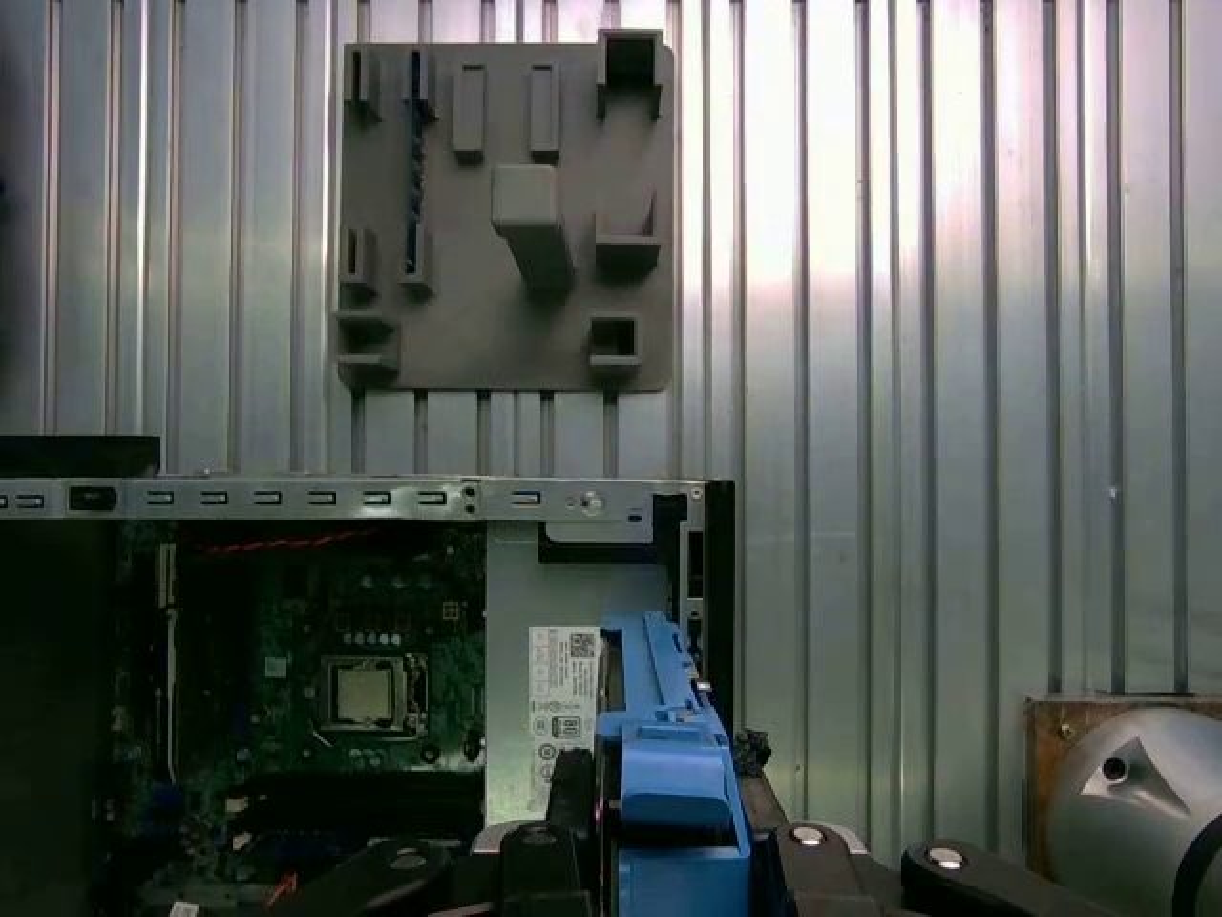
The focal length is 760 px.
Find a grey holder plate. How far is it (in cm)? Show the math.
Pixel: (440, 306)
Endpoints: (504, 46), (504, 388)
Size in the image = 388 - 46 = 342 px
True size ≈ 21.3 cm
Depth = focal length · true size / size in the image = 760 · 21.3 / 342 = 47.3 cm
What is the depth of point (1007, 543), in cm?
46.7
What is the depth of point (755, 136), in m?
0.475
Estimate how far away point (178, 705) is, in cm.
38.5
